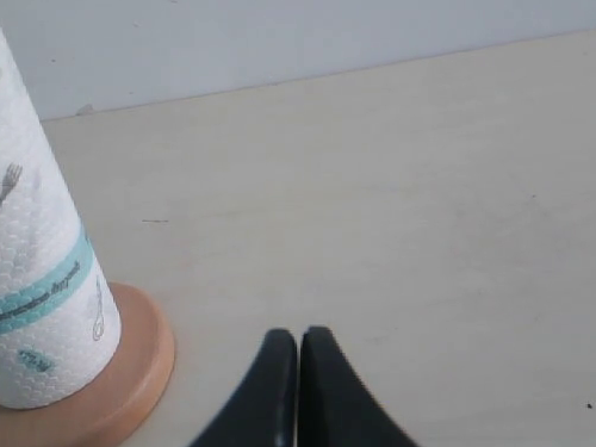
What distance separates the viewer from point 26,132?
0.243 metres

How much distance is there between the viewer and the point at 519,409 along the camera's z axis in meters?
0.289

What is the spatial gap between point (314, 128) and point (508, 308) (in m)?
0.287

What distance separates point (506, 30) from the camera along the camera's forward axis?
0.655m

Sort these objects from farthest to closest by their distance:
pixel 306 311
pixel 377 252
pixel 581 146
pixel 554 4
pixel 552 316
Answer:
pixel 554 4
pixel 581 146
pixel 377 252
pixel 306 311
pixel 552 316

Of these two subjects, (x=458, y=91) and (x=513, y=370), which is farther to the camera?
(x=458, y=91)

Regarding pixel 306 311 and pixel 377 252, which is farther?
pixel 377 252

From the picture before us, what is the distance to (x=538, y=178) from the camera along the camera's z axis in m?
0.442

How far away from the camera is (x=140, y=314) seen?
35.6 cm

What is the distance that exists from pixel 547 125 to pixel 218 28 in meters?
0.352

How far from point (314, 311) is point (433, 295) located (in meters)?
0.074

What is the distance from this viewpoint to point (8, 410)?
311mm

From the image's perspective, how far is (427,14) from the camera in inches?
25.16

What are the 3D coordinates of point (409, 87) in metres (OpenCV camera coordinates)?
(0.116, -0.141, 0.608)

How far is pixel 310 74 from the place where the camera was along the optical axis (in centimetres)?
67.4

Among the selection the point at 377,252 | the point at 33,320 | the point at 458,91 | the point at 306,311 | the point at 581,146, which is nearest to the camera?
the point at 33,320

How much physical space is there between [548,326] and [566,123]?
0.240 meters

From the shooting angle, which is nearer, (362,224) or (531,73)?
(362,224)

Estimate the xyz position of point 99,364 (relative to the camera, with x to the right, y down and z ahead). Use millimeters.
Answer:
(-106, 75, 318)

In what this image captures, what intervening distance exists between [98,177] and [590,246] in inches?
16.52

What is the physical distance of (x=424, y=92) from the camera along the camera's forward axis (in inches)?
23.31

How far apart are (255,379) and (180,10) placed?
59.7 centimetres

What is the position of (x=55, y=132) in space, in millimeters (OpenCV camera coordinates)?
(-269, -101, 657)
